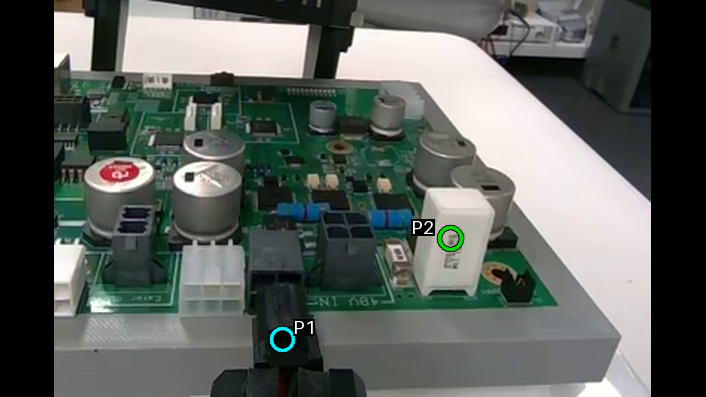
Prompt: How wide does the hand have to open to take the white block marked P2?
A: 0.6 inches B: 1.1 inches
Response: A

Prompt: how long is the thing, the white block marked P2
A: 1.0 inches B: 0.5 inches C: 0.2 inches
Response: A

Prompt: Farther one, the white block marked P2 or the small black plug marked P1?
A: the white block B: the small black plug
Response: A

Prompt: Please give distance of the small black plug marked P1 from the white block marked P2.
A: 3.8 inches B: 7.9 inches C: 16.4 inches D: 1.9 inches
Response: D

